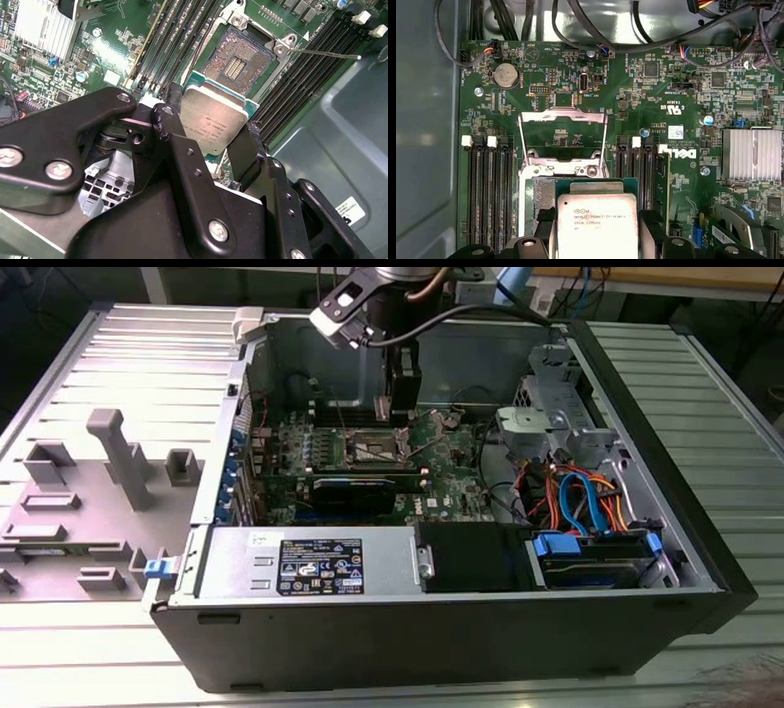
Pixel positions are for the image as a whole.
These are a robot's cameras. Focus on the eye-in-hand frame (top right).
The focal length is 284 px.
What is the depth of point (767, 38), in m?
0.236
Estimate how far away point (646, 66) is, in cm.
24.2
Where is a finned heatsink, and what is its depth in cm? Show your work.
Location: (754, 153)
Edge pixels: (752, 128), (752, 180)
Span in the image = 180 - 128 = 52 px
Actual span ≈ 4.3 cm
Depth = focal length · actual span / span in the image = 284 · 4.3 / 52 = 23.5 cm
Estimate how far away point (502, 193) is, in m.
0.239
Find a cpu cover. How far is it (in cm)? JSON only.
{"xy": [564, 115], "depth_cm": 24.0}
